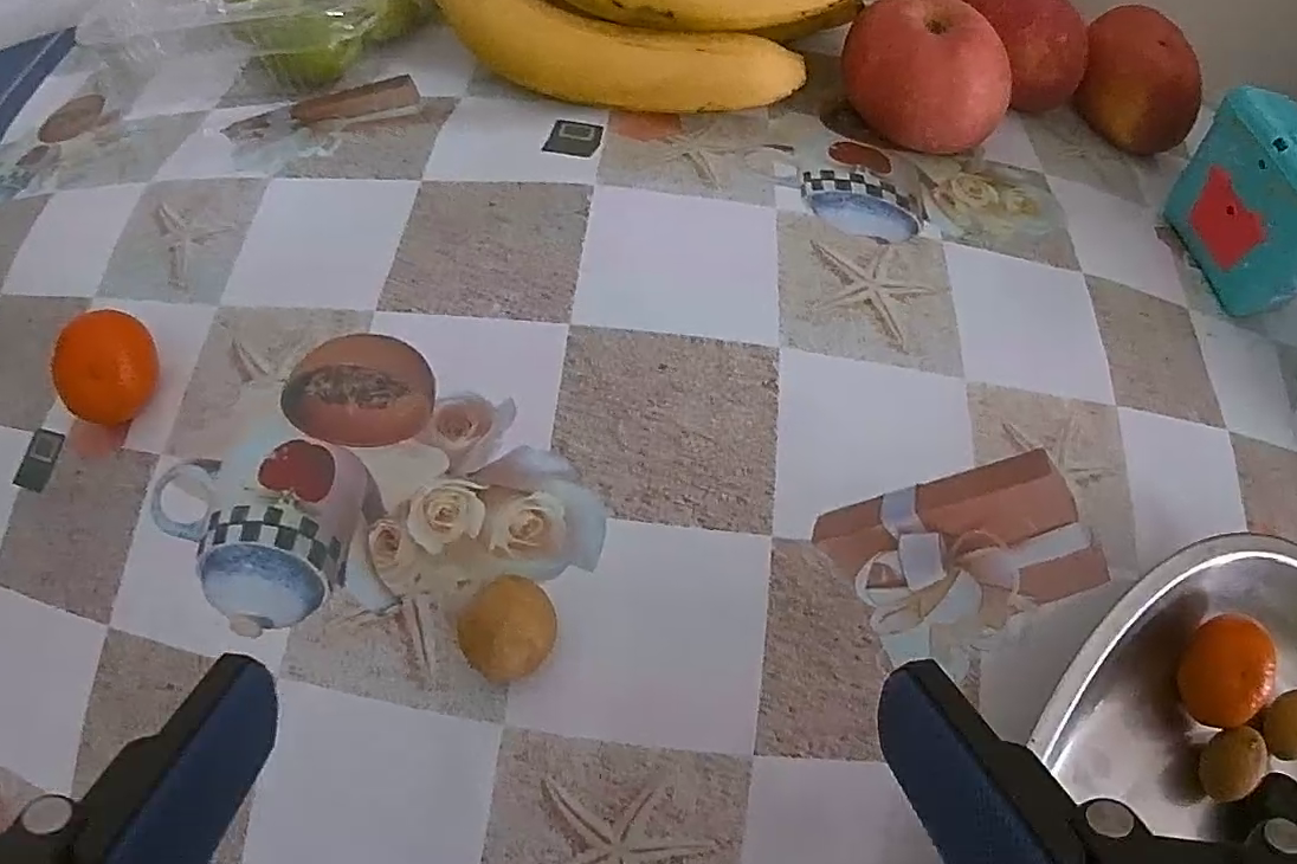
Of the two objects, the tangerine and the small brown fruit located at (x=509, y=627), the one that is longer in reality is the tangerine.
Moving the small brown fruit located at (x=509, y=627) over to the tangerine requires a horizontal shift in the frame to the left.
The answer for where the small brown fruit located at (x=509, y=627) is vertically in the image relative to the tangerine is down.
